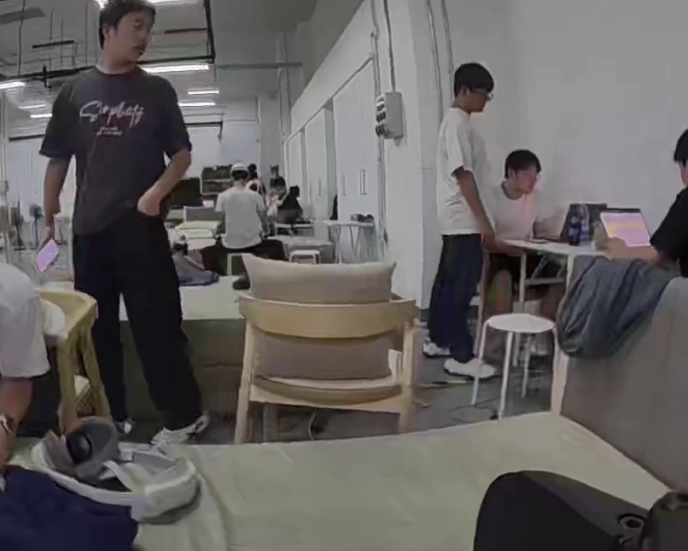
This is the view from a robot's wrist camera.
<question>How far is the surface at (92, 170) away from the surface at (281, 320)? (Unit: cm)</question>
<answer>88.2 cm.</answer>
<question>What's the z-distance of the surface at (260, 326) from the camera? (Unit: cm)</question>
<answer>138.0 cm.</answer>
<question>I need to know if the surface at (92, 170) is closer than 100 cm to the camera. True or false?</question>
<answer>False.</answer>
